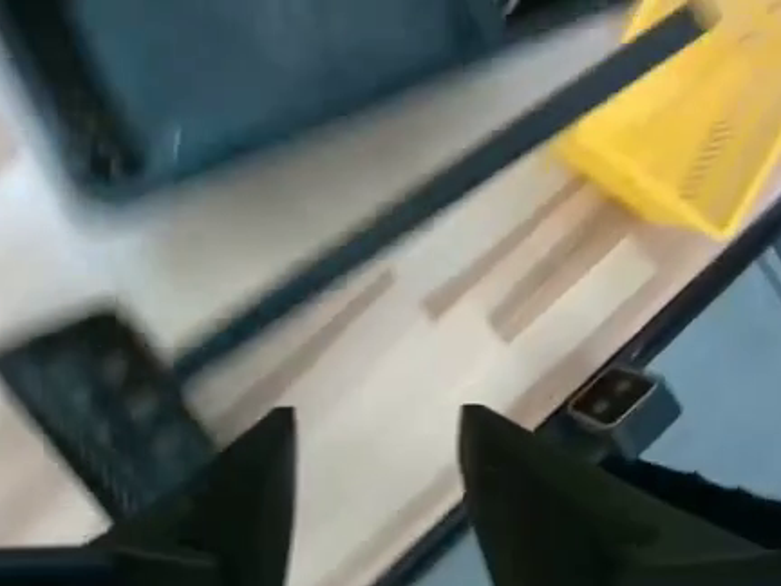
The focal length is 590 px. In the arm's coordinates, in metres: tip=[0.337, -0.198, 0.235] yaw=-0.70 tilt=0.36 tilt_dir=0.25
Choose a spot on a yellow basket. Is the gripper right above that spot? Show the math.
Yellow basket: at (677, 145)
Going straight down, the gripper lands at: (257, 340)
Gap right in the picture ≈ 0.269 m
Gap up in the picture ≈ 0.121 m
Picture right, in the arm's axes = (cos(yaw), sin(yaw)) = (cos(-0.70), sin(-0.70)) = (0.765, -0.644)
Picture up, in the arm's axes = (-sin(yaw), cos(yaw)) = (0.644, 0.765)
Move = gap right * picture right + gap up * picture up = 0.269 * (0.765, -0.644) + 0.121 * (0.644, 0.765) = (0.284, -0.081) m
Goal = tip + move = (0.337, -0.198) + (0.284, -0.081) = (0.621, -0.279) m
Length of the move = sqrt(0.284^2 + (-0.081)^2) = 0.295 m
Lined up (within 0.02 m)? 0.295 >= 0.02, so no
